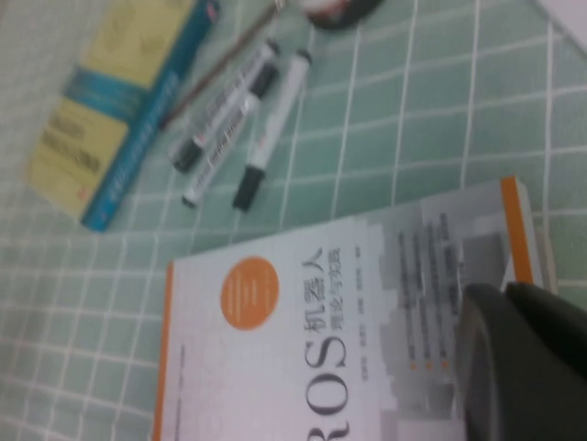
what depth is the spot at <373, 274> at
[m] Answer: Roughly 0.318 m.
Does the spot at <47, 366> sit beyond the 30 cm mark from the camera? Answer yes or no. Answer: Yes
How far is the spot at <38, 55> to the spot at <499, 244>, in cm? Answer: Around 76.3 cm, point to point.
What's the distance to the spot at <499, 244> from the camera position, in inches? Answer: The camera is 11.1 in from the spot at <499, 244>.
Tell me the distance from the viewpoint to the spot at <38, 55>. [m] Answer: 0.822 m from the camera.
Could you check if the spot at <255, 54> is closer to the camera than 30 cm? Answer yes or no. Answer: No
